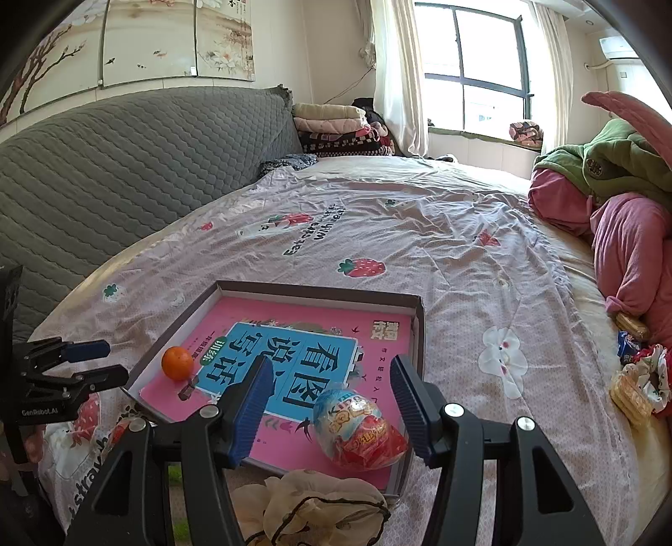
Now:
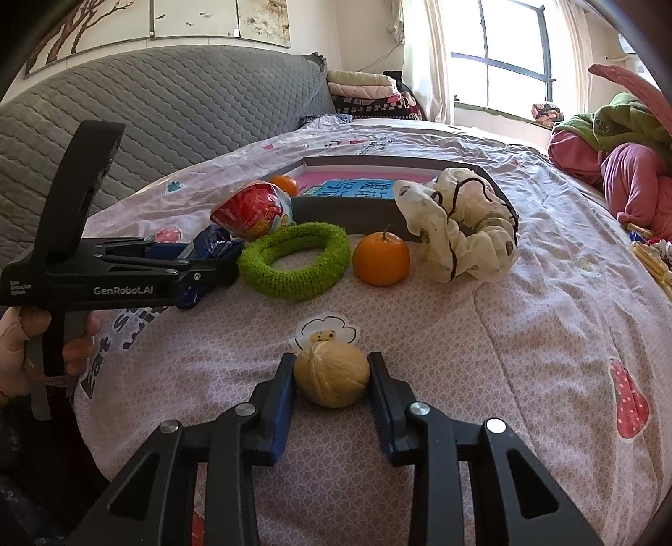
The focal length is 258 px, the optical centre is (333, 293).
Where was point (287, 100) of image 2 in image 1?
[245, 146]
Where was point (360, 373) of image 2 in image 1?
out of view
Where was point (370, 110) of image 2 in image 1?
[338, 146]
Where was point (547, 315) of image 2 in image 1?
out of view
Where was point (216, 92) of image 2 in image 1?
[163, 150]
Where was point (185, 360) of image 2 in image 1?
out of view
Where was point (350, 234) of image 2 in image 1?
hidden
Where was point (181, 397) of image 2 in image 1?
out of view
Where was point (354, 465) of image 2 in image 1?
out of view
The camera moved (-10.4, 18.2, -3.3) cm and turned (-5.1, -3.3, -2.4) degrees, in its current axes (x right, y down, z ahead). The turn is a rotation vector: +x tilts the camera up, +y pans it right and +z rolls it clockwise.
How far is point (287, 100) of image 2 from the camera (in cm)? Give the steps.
Same point in image 1: (245, 146)
Lens distortion: too large to triangulate
Estimated depth: about 109.7 cm
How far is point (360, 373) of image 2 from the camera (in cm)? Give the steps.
Same point in image 1: out of view, so can't triangulate
Estimated depth: about 9.9 cm
